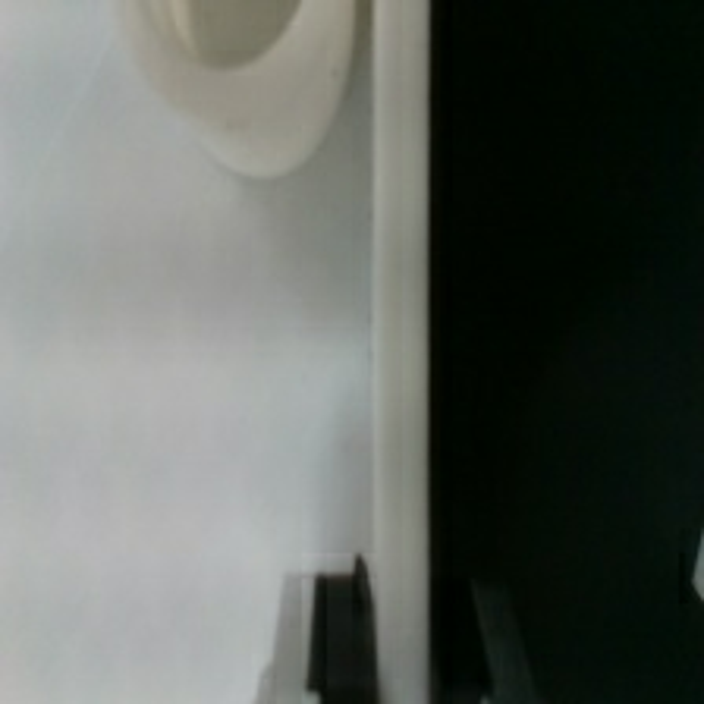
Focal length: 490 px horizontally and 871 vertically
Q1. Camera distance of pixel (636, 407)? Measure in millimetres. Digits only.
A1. 109

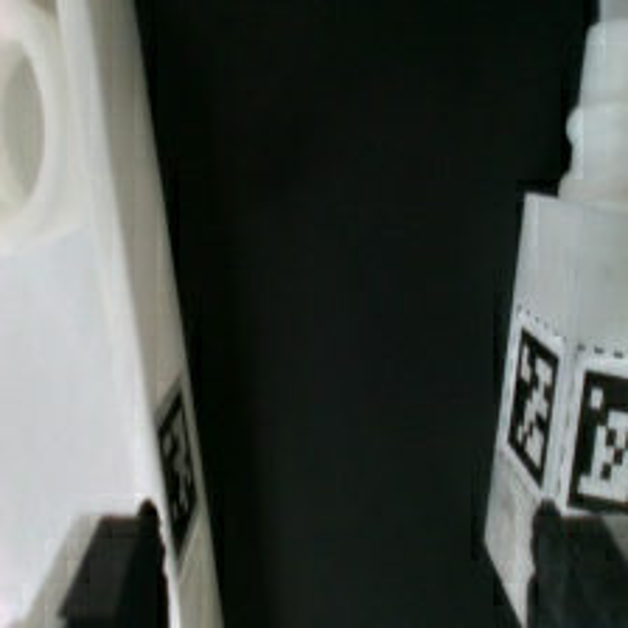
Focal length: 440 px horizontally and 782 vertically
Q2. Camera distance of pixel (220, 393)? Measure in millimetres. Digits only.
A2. 136

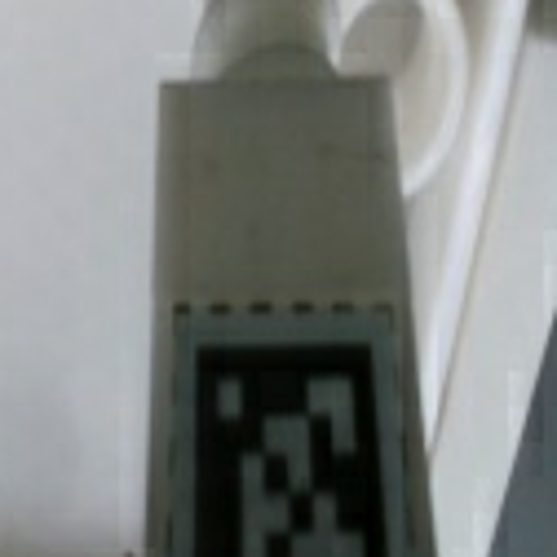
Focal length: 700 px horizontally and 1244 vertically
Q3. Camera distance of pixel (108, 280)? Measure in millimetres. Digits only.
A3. 197

